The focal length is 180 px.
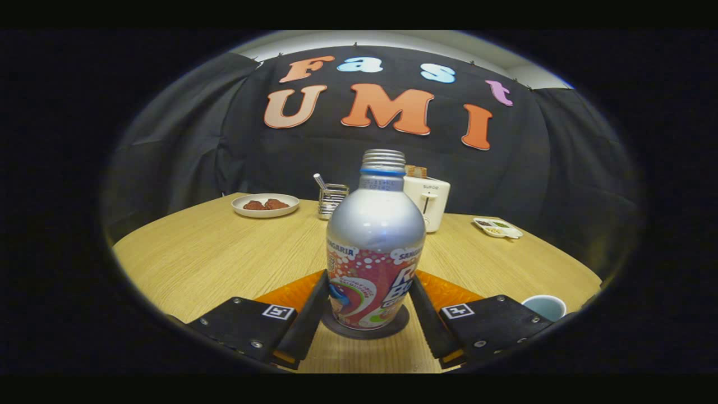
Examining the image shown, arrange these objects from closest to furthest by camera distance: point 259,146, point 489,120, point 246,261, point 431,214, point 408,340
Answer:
point 408,340 < point 246,261 < point 431,214 < point 489,120 < point 259,146

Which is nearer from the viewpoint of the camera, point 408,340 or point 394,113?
point 408,340

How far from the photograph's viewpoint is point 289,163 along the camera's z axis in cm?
75.1

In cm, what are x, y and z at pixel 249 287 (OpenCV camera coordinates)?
(-14.8, 11.7, 18.5)

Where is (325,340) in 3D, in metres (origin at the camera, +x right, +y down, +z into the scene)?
(-0.035, 0.137, 0.123)

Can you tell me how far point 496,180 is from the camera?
2.099 ft

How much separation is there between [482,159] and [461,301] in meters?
0.758

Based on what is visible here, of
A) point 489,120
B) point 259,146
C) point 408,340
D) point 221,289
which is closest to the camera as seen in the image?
point 408,340

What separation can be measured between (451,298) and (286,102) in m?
0.940

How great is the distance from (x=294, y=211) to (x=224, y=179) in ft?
2.018

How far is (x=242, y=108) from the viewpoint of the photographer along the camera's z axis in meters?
0.664

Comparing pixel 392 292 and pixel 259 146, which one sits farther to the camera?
pixel 259 146

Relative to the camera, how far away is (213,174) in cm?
70.4

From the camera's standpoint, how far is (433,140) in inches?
25.16

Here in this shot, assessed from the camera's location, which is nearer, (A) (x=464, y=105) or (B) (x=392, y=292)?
(B) (x=392, y=292)

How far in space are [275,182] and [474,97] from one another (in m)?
1.024

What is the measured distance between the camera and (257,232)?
33.7 centimetres

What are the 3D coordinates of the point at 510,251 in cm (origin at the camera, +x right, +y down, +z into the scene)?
(36.3, 11.9, 33.3)

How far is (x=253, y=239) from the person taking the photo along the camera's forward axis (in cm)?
30.3

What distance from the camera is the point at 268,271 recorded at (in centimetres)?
22.7

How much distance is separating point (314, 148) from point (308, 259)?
1.964ft

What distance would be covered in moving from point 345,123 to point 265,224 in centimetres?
54.6

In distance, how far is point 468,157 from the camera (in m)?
0.635
